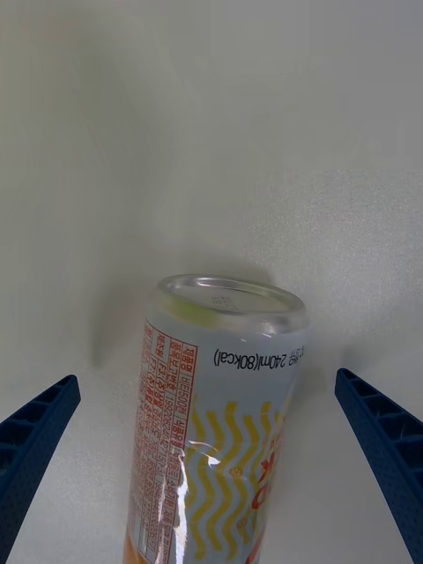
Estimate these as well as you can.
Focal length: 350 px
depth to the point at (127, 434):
15.1cm.
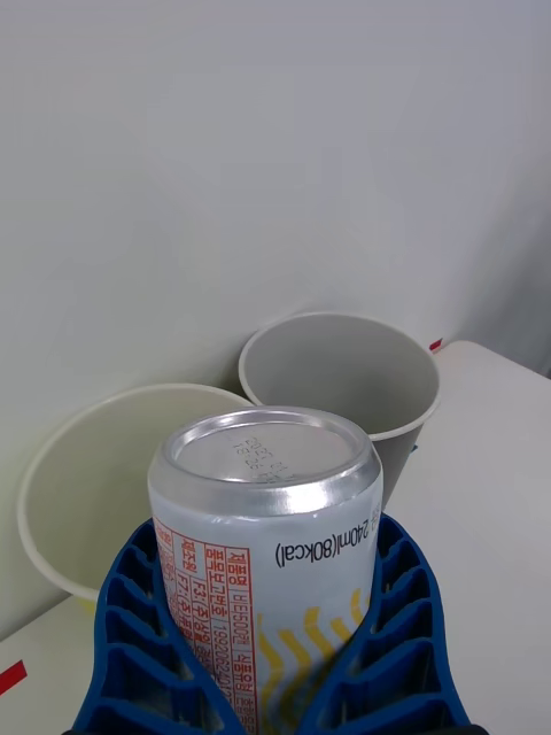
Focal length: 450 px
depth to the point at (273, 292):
49.6cm.
